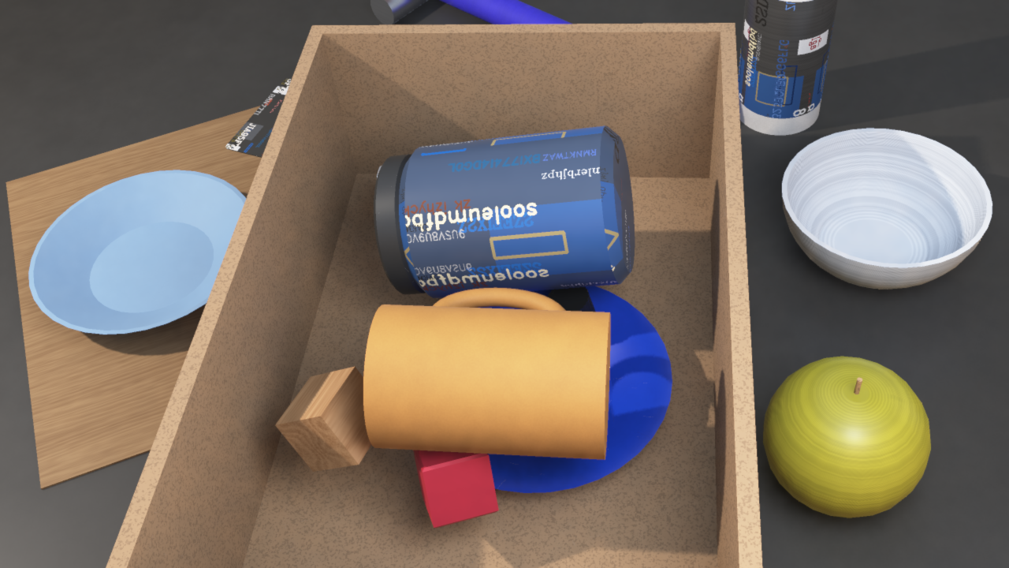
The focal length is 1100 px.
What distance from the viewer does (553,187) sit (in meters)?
0.574

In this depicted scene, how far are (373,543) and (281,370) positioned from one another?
0.376 ft

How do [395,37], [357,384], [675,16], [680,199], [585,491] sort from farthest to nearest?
[675,16]
[680,199]
[395,37]
[585,491]
[357,384]

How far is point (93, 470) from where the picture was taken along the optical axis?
622 mm

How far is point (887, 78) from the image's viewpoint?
795 millimetres

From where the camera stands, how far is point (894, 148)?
691 millimetres

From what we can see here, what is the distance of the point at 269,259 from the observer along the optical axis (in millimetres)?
596

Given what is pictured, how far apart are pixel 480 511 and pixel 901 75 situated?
0.475 meters

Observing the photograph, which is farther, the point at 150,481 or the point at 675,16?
the point at 675,16

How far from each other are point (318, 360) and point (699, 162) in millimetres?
280

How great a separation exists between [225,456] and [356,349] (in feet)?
0.447

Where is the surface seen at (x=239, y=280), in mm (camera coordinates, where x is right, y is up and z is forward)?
(-134, 2, 554)

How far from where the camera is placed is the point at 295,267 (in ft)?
2.100

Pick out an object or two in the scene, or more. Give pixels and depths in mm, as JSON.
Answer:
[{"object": "cube", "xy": [456, 485], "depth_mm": 531}, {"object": "block", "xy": [328, 420], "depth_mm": 525}]

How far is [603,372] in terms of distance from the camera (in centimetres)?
49.0

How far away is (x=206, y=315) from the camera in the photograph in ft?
1.739

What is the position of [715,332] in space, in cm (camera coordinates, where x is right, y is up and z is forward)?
(11.9, -2.7, 62.0)

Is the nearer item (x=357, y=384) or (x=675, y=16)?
(x=357, y=384)
